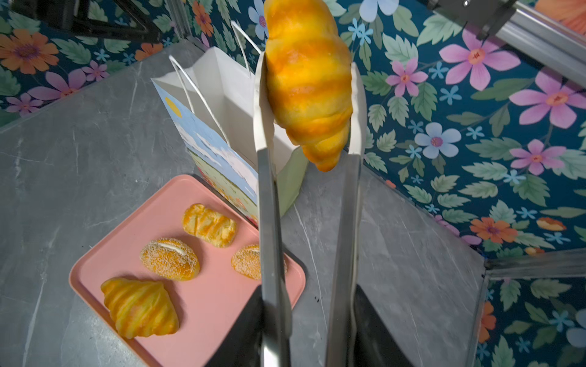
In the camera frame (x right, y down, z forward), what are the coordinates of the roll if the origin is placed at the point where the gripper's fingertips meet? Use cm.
[-25.2, 9.0, 28.4]
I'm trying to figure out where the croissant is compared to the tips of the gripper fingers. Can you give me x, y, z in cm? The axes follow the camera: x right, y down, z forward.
[0.1, -9.8, 1.2]
